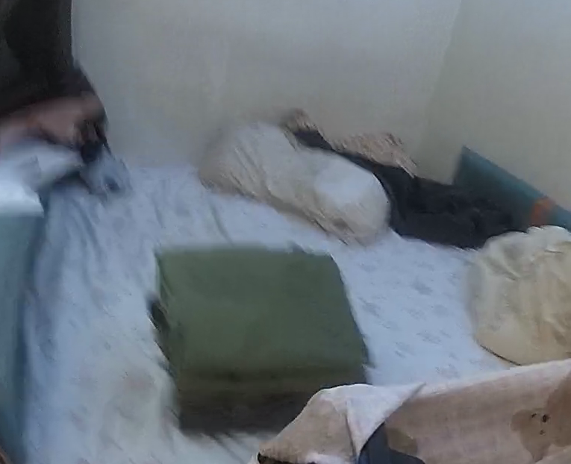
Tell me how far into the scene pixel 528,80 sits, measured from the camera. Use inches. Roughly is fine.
approximately 55 in
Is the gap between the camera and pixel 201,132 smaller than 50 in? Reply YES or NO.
NO
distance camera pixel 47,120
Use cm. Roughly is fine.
approximately 96 cm
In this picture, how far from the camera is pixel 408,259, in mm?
approximately 1227 mm
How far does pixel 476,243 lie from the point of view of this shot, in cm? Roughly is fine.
approximately 133 cm
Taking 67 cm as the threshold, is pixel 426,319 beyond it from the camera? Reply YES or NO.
YES
